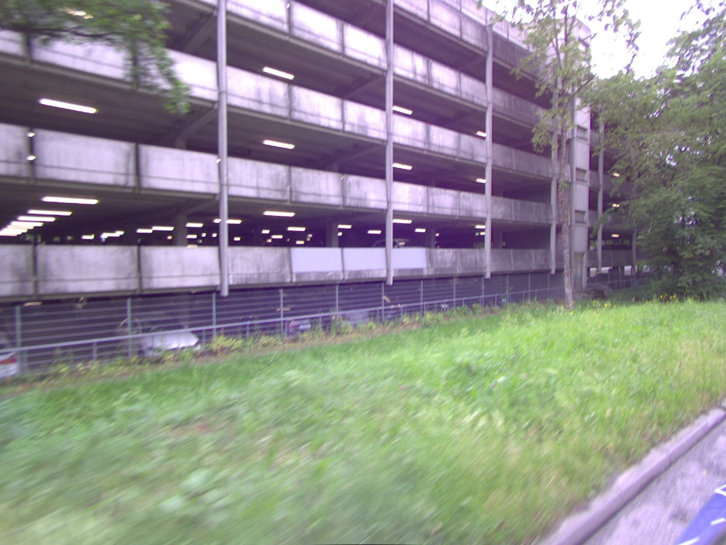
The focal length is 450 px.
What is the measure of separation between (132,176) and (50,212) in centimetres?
823

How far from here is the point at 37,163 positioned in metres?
11.4

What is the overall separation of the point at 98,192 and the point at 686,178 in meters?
25.0

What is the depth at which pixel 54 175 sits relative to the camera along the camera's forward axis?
460 inches

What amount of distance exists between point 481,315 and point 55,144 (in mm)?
18852

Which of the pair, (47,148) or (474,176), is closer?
(47,148)

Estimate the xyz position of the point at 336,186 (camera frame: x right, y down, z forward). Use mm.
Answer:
(-1019, -3229, 17607)

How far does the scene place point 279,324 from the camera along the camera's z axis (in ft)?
53.2

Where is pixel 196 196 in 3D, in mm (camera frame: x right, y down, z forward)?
(-5242, -2297, 14221)

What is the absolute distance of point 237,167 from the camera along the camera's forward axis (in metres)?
14.9

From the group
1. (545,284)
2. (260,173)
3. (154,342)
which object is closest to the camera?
(154,342)

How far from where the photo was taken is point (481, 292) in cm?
2433

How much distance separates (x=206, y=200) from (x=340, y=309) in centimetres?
635

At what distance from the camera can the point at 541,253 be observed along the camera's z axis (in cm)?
2822

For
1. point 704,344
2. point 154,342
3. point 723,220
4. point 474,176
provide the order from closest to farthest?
point 704,344 → point 154,342 → point 723,220 → point 474,176

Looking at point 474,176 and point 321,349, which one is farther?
point 474,176

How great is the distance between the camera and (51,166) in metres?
11.6

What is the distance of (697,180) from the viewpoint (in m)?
23.2

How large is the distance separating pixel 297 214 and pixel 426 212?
19.6 ft

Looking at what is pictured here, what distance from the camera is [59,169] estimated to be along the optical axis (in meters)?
11.7

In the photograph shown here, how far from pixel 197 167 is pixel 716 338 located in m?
13.7

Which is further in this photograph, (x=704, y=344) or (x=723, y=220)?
(x=723, y=220)

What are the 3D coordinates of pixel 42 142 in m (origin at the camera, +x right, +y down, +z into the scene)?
(-8.16, -3.18, 11.54)
